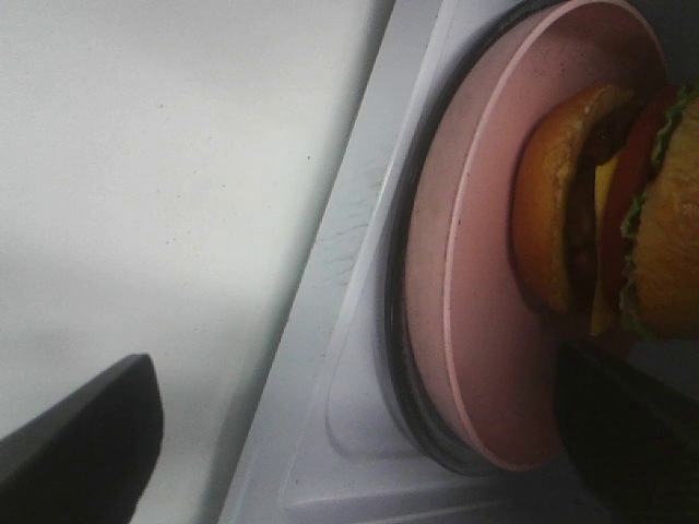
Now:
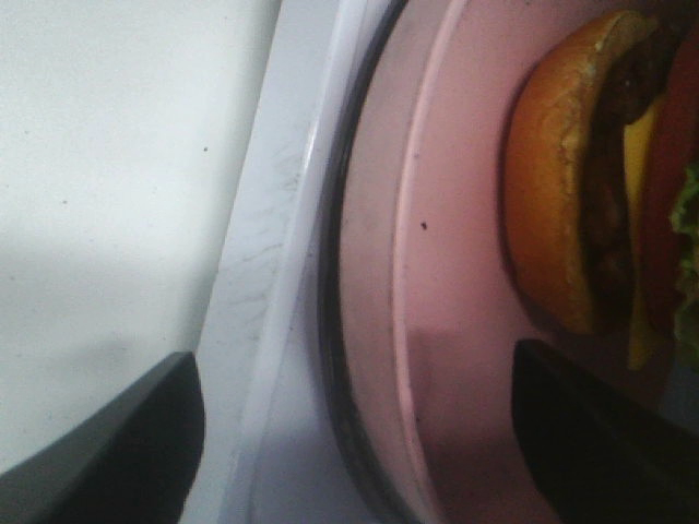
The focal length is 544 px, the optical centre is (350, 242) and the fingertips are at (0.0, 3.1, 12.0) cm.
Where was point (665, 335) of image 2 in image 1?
[614, 308]
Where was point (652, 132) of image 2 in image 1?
[615, 171]
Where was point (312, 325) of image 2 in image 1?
[379, 276]
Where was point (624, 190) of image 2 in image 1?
[593, 208]
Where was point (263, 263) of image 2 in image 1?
[353, 236]
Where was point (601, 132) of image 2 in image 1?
[582, 169]
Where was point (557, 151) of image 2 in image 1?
[552, 179]
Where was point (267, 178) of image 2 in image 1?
[357, 180]
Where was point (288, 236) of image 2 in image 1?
[372, 219]
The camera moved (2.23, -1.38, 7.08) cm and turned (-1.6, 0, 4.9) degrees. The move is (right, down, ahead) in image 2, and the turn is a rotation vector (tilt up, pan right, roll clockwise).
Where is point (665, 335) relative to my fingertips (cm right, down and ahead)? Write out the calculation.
In image 1: (614, 308)
Lens distortion: small
Without the rotation = (614, 308) rotated by (1.6, 0, -4.9) degrees = (617, 270)
Parallax in y = 270 - 335 = -65 px
Pixels from centre = 270 - 242 = 28 px
Depth = (focal length * move down - pixels from centre * move ahead) / parallax = (544 * (-1.38) - 28 * 7.08) / (-65) = (-750.72 - 198.24) / (-65) = -948.96 / (-65) = 14.6 cm
Right of the camera = (x - centre x) * depth / focal length = (665 - 350) * 14.6 / 544 = 8.5 cm
Down from the camera = (y - centre y) * depth / focal length = (335 - 242) * 14.6 / 544 = 2.5 cm
Offset = (right, down, depth) - fingertips = (8.5, 2.5, 14.6) - (0.0, 3.1, 12.0) = (8.5, -0.6, 2.6) cm
Would the fingertips close on that exact spot? no
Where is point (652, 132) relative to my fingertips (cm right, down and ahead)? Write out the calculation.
In image 1: (615, 171)
Lens distortion: small
Without the rotation = (615, 171) rotated by (1.6, 0, -4.9) degrees = (609, 133)
Parallax in x = 609 - 652 = -43 px
Pixels from centre = 609 - 350 = 259 px
Depth = (focal length * move right - pixels from centre * move ahead) / parallax = (544 * 2.23 - 259 * 7.08) / (-43) = (1213.12 - 1833.72) / (-43) = -620.6 / (-43) = 14.4 cm
Right of the camera = (x - centre x) * depth / focal length = (652 - 350) * 14.4 / 544 = 8.0 cm
Down from the camera = (y - centre y) * depth / focal length = (132 - 242) * 14.4 / 544 = -2.9 cm
Offset = (right, down, depth) - fingertips = (8.0, -2.9, 14.4) - (0.0, 3.1, 12.0) = (8.0, -6.0, 2.4) cm
Would the fingertips close on that exact spot? no
